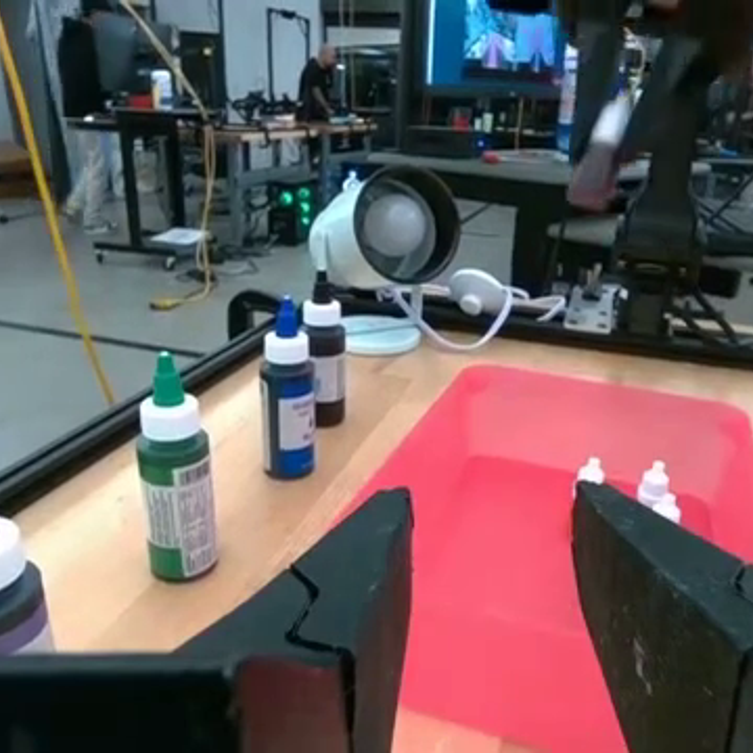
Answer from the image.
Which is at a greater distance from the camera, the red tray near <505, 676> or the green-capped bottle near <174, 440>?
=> the green-capped bottle
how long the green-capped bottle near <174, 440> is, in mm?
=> 117 mm
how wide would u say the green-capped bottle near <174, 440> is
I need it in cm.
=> 3.2 cm
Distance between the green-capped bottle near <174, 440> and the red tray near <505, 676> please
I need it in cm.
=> 18.2 cm
